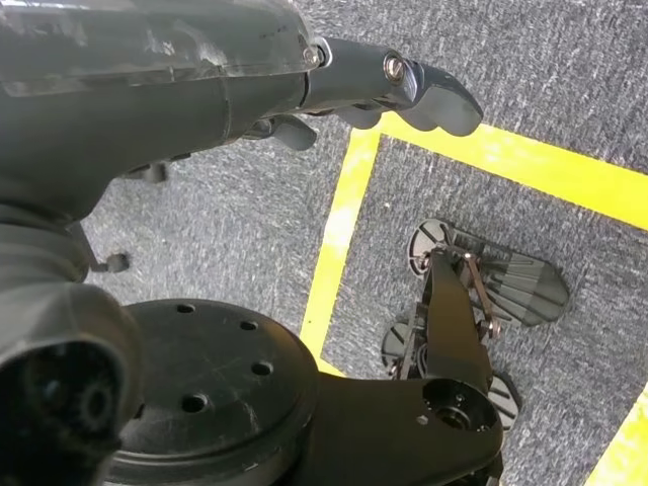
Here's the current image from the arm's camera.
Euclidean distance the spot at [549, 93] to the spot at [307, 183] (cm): 32.5
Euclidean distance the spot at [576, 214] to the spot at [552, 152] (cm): 6.6
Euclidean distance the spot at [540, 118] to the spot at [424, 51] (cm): 15.0
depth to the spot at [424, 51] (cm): 47.8
